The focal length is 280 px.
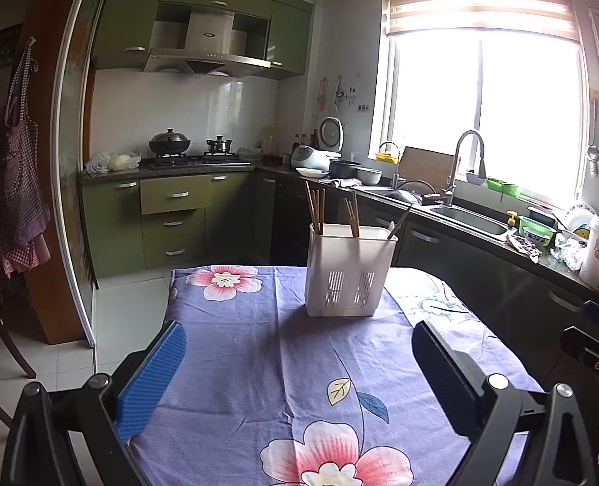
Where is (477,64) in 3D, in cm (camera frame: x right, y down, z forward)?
(106.9, -108.2, 113.5)

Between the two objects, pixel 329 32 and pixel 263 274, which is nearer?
pixel 263 274

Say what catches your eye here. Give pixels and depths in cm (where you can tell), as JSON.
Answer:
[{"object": "white slotted utensil holder", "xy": [348, 270], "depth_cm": 45.1}, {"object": "stove", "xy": [193, 160]}, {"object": "purple flowered cloth", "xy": [283, 357], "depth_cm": 38.0}]

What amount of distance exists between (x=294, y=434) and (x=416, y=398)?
17.6 cm

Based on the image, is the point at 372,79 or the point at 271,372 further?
the point at 372,79

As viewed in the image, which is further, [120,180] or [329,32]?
[329,32]

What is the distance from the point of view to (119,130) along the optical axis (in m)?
1.71

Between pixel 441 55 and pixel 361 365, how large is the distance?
6.304 feet

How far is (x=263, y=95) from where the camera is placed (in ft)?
7.75

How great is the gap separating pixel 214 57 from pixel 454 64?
5.360 feet

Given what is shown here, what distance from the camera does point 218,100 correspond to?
6.997ft

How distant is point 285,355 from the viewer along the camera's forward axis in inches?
15.26

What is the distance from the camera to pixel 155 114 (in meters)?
1.85

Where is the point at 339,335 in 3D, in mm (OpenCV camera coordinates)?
(67, 154, 440)

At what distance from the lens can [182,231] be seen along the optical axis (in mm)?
1819

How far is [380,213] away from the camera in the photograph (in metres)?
1.17

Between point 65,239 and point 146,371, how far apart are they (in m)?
1.28

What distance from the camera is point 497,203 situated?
116.9 centimetres
